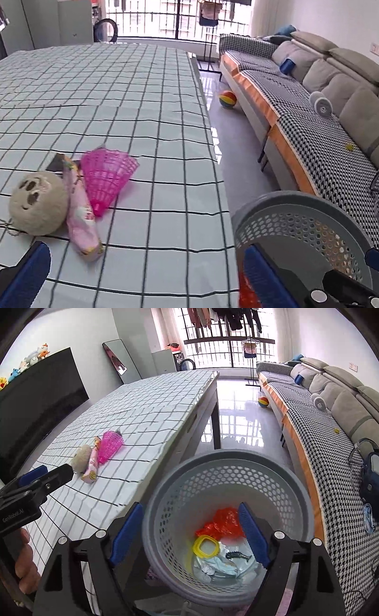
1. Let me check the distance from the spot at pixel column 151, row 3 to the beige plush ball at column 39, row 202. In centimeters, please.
It's about 401.4 centimeters.
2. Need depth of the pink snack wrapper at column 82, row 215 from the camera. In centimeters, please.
20.1 centimeters.
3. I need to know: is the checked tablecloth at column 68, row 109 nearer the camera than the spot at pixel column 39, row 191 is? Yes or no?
no
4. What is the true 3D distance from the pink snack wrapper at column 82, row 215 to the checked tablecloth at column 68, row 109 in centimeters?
Around 28.6 centimeters.
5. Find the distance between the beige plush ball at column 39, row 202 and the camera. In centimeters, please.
I'd say 18.1 centimeters.
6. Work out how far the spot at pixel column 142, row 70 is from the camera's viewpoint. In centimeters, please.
Looks like 63.2 centimeters.
